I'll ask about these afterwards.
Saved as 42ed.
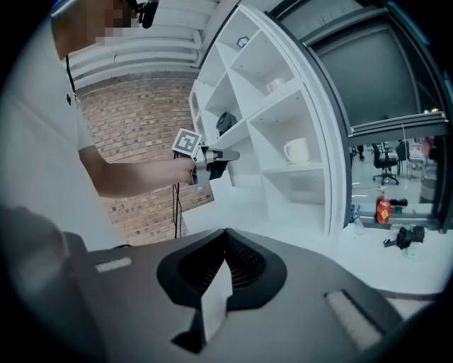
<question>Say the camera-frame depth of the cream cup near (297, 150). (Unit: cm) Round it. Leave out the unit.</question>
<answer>36</answer>
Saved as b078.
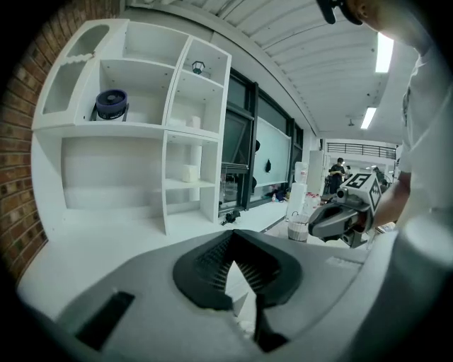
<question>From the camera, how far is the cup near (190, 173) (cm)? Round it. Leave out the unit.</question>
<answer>56</answer>
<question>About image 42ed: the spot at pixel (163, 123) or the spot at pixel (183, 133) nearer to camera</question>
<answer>spot at pixel (183, 133)</answer>
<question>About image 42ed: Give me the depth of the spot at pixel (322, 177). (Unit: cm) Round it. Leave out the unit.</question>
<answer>49</answer>
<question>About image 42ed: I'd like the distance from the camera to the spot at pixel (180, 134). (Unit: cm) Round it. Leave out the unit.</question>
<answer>26</answer>
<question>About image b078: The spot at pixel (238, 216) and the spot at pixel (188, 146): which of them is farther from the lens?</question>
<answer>spot at pixel (238, 216)</answer>
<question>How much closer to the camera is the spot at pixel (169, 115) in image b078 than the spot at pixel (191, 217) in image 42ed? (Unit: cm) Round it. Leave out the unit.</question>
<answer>41</answer>
